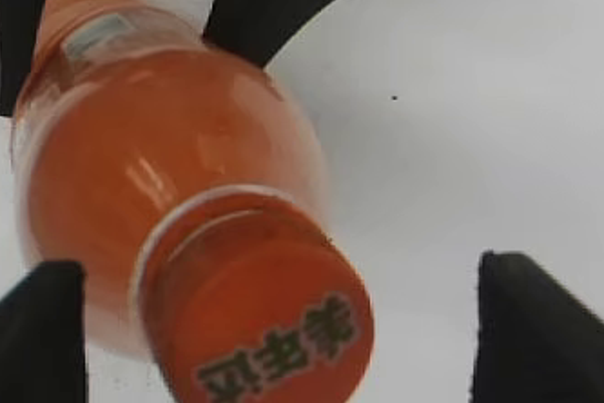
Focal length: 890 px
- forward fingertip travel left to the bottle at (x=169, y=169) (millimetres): 35
